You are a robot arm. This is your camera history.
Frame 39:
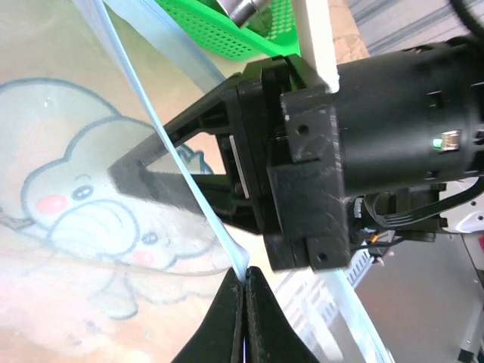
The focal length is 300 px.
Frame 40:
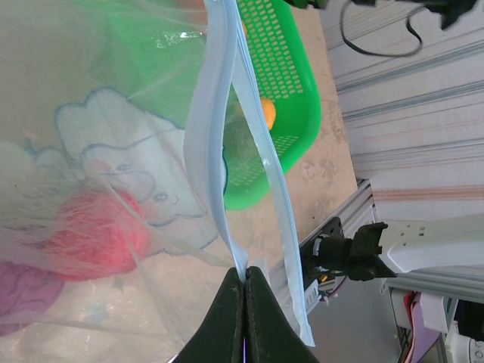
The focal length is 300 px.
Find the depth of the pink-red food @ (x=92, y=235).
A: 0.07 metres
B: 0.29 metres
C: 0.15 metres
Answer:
B
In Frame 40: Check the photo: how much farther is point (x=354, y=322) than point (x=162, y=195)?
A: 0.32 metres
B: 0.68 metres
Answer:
A
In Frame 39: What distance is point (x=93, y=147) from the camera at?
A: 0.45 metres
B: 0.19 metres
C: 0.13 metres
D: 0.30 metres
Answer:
D
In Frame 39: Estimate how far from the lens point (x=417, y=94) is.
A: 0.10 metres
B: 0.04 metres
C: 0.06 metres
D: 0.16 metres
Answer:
A
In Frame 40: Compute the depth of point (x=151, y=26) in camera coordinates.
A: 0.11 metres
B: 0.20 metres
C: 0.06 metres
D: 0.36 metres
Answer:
D
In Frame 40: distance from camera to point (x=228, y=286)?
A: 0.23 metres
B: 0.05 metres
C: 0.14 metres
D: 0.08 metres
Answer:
D
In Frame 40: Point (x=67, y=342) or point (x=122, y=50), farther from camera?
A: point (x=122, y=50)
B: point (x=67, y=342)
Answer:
A
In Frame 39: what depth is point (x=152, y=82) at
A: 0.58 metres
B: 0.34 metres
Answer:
B
